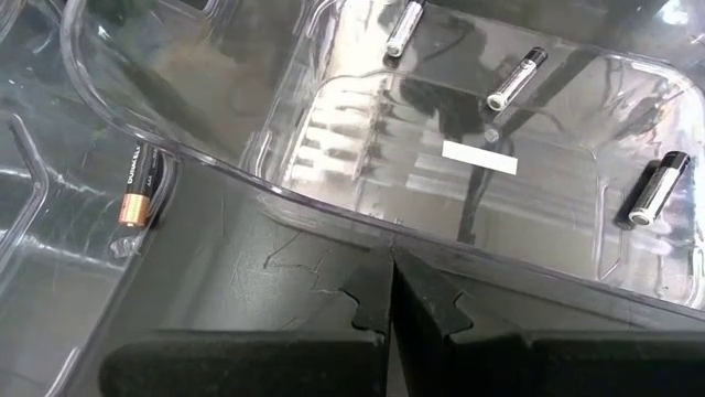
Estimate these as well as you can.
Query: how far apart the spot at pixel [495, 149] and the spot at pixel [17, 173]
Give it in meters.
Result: The distance is about 0.252 meters.
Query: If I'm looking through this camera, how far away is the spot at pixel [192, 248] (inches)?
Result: That's 6.9 inches.
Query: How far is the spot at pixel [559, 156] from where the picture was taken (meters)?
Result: About 0.204 meters from the camera.
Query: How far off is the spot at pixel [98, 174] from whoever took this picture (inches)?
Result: The camera is 7.2 inches from the spot at pixel [98, 174].
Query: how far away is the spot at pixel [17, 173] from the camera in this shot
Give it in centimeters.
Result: It's roughly 17.8 centimeters from the lens.
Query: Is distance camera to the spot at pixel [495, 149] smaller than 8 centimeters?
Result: No
